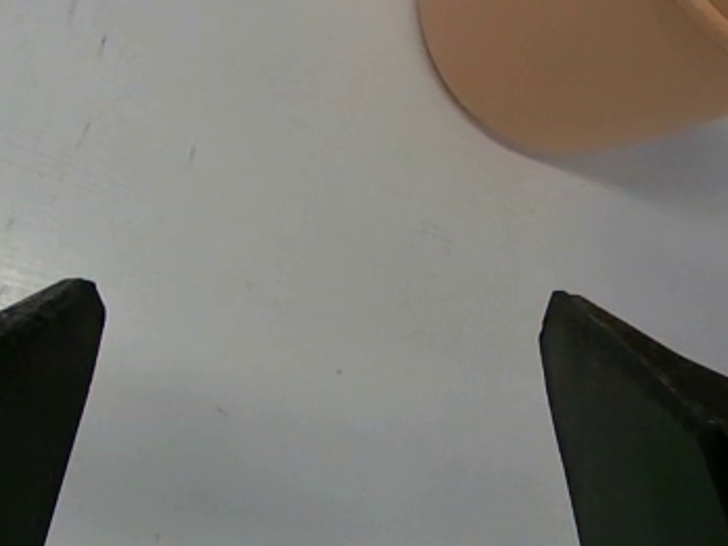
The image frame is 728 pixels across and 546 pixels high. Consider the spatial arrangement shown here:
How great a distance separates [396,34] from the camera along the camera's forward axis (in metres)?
0.556

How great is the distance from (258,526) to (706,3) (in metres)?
0.370

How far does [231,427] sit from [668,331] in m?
0.336

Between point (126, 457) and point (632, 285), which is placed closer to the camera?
point (126, 457)

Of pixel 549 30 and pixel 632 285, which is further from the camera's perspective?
pixel 632 285

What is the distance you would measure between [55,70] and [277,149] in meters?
0.140

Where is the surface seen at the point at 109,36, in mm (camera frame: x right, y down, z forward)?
(-153, -143, 483)

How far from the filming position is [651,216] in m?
0.626

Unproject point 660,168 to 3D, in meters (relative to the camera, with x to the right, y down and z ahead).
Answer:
(0.229, -0.081, 0.633)

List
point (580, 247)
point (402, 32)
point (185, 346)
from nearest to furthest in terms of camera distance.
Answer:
point (185, 346), point (402, 32), point (580, 247)

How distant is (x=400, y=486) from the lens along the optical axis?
0.531 metres

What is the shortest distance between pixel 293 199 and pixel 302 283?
5.3cm

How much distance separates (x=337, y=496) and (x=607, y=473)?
0.417 meters

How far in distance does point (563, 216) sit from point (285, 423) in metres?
0.250

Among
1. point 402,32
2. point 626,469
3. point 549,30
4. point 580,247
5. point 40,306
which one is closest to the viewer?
point 626,469

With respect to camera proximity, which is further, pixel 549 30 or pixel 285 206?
pixel 285 206

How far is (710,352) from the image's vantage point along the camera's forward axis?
636 millimetres

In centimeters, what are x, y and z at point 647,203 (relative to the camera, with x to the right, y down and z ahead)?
(21.6, -5.3, 62.6)

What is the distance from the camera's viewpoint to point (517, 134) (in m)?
0.556

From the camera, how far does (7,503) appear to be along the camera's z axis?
114 millimetres

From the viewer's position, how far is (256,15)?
0.519 meters

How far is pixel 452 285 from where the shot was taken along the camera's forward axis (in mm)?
556

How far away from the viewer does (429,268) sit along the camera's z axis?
1.809 feet
